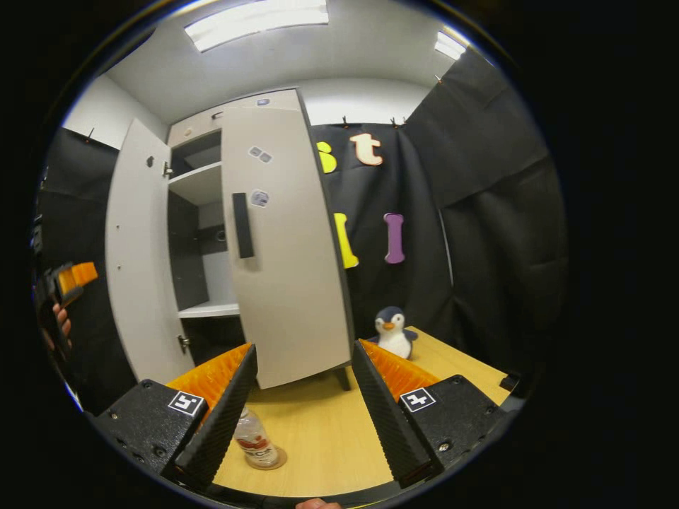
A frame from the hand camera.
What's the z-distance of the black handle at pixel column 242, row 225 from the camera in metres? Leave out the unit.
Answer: 0.390
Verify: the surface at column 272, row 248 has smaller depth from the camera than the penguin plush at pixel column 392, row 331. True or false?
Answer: true
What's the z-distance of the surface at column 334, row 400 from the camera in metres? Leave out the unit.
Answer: 0.467
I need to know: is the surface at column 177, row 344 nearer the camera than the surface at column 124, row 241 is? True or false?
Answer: false
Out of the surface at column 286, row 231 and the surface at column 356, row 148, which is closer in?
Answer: surface at column 286, row 231
